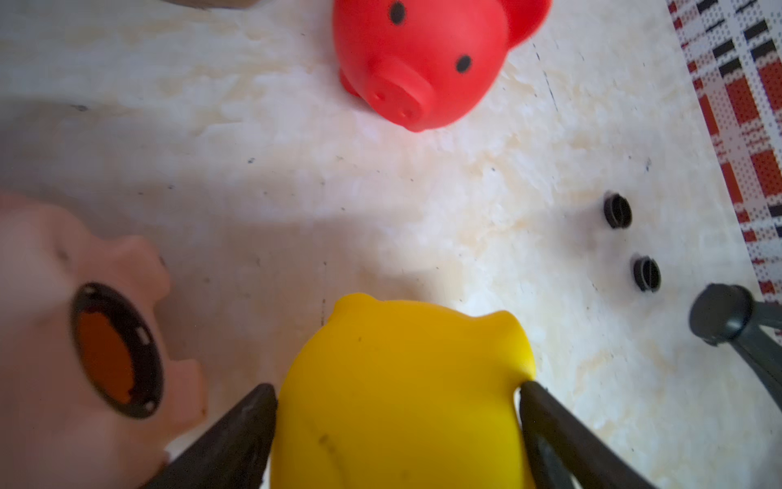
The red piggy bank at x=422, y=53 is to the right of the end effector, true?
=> yep
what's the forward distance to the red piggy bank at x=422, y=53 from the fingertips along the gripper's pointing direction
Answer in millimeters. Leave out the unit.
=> 89
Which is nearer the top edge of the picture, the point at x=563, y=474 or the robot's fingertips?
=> the robot's fingertips
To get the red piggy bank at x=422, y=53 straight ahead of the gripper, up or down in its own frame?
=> up
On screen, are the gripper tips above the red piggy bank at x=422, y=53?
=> nope
